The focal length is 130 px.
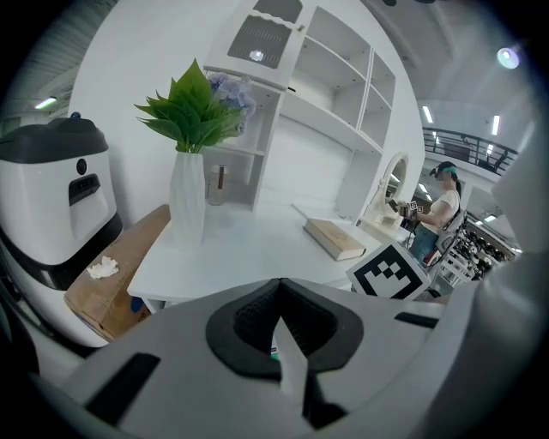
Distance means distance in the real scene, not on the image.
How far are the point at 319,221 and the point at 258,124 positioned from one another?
0.559m

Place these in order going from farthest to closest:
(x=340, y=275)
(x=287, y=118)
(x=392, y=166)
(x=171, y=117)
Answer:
1. (x=392, y=166)
2. (x=287, y=118)
3. (x=340, y=275)
4. (x=171, y=117)

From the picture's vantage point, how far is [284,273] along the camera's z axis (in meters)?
0.286

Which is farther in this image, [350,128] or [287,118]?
[287,118]

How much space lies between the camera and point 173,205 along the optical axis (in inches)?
8.07

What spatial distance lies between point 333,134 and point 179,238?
87.2 centimetres

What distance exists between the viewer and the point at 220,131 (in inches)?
7.76

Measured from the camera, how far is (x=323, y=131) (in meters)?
0.667

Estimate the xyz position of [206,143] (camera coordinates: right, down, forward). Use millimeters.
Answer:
(-129, -137, 203)

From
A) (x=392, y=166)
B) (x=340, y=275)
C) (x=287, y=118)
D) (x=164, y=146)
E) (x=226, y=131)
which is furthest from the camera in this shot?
(x=392, y=166)

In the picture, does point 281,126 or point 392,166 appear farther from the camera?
point 392,166

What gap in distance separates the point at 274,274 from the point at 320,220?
36.7cm

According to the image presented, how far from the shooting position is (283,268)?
0.978 ft

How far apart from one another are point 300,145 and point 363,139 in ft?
1.158

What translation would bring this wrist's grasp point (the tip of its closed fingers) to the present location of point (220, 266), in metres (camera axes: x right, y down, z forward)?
(-0.127, 0.050, 0.142)

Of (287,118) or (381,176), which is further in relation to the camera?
(381,176)

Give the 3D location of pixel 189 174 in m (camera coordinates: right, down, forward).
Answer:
(-0.153, -0.076, 0.195)

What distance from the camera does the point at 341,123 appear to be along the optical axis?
1.565 ft

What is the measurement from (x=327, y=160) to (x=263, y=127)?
0.491 meters

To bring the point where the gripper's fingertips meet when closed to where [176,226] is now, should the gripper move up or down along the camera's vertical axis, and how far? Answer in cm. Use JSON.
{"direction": "up", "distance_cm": 3.5}

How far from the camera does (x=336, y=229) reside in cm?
51.2

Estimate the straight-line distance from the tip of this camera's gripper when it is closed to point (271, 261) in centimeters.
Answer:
21.0

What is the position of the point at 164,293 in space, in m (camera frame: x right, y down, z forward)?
(-0.185, 0.125, 0.155)

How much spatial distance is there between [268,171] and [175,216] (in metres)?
0.581

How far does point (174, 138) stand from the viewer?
16.9cm

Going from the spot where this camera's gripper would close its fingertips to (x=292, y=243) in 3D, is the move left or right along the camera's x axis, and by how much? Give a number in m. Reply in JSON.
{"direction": "right", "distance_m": 0.043}

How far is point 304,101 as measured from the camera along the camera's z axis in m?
0.397
